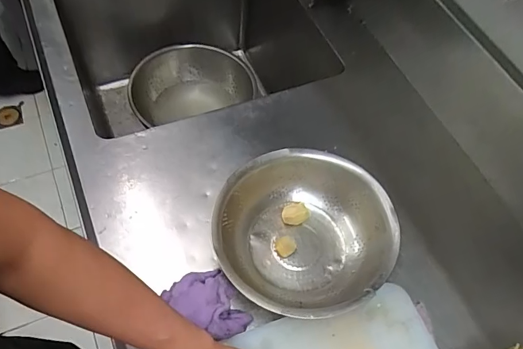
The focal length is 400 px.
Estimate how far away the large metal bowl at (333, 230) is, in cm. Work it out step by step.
Opposite edges: (211, 237), (401, 237)
True size ≈ 28.3 cm
Size in pixels = 401 - 211 = 190 px
Distance = focal length × true size / size in pixels = 400 × 28.3 / 190 = 59.6 cm
